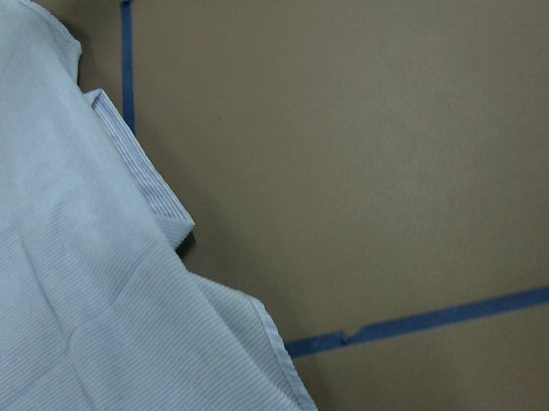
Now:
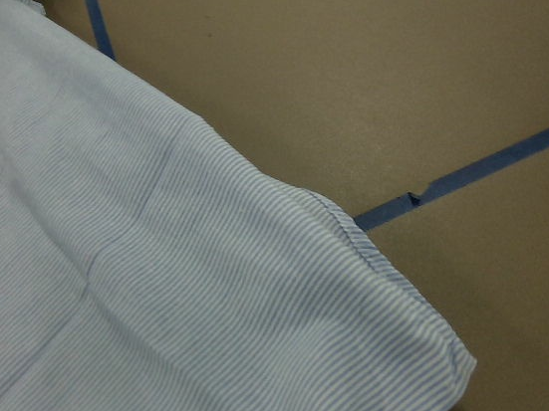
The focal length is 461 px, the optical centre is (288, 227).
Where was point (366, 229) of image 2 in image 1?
[295, 355]
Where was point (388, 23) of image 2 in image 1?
[375, 146]
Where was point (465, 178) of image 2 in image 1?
[393, 328]
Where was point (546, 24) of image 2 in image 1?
[514, 185]
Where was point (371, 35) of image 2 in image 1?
[357, 155]
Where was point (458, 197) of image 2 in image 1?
[381, 346]
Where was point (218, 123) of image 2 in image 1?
[205, 215]
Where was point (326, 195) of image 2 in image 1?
[274, 314]
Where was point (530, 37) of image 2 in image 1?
[495, 196]
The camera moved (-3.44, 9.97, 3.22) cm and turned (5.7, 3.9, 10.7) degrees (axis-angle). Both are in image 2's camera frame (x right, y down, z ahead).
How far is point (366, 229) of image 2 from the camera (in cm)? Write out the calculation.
Same point in image 1: (295, 355)
Lens distortion: small
With the camera's turn undone = (295, 355) rotated by (-5.7, -3.9, -10.7) degrees = (292, 405)
Shift in y = 405 − 229 = 176 px
Pixels from centre = 405 − 227 = 178 px
Depth = (focal length × move down − pixels from centre × move ahead) ÷ shift = (461 × 9.97 − 178 × 3.22) ÷ 176 = (4596.17 − 573.16) ÷ 176 = 4023.01 ÷ 176 = 22.9 cm
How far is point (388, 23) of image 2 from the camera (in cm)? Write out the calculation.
Same point in image 1: (375, 146)
Lens distortion: small
With the camera's turn undone = (375, 146) rotated by (-5.7, -3.9, -10.7) degrees = (330, 181)
Shift in y = 181 − 23 = 158 px
Pixels from centre = 181 − 227 = -46 px
Depth = (focal length × move down − pixels from centre × move ahead) ÷ shift = (461 × 9.97 − (-46) × 3.22) ÷ 158 = (4596.17 − (-148.12)) ÷ 158 = 4744.29 ÷ 158 = 30.0 cm
